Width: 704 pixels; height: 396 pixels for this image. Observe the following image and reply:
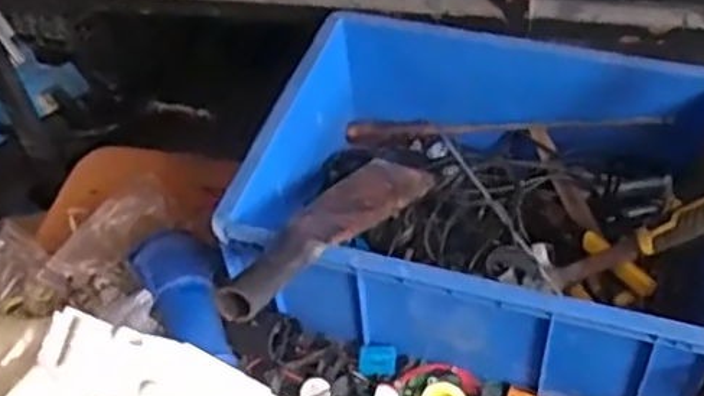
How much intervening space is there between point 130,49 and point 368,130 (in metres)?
0.991

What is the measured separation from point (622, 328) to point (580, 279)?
0.517ft

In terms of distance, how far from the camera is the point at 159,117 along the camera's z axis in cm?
156.7

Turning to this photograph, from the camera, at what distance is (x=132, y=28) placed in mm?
1899

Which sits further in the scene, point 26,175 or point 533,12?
point 26,175

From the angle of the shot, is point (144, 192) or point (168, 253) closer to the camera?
point (168, 253)

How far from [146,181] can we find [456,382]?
477 mm

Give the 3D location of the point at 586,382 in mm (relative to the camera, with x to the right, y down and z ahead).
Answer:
(226, 178, 807)

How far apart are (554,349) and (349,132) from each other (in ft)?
1.458

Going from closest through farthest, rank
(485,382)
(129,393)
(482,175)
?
(129,393), (485,382), (482,175)

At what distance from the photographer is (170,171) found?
1.094m

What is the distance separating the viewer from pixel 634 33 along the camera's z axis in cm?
99.4

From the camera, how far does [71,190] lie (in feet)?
3.651

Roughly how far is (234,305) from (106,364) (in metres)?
0.466

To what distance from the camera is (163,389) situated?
0.233 metres

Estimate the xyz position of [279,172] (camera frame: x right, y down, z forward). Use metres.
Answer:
(-0.078, -0.027, 0.919)

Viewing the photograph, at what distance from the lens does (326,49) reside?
0.986 meters

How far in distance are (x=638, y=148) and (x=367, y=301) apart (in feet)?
1.317

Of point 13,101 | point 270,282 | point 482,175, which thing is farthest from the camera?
point 13,101

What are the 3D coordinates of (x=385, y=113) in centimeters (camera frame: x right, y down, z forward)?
(4.5, -11.2, 112.9)

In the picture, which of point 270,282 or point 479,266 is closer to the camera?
point 270,282

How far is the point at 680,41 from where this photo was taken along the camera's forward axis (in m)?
0.989

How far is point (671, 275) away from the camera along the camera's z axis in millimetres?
932
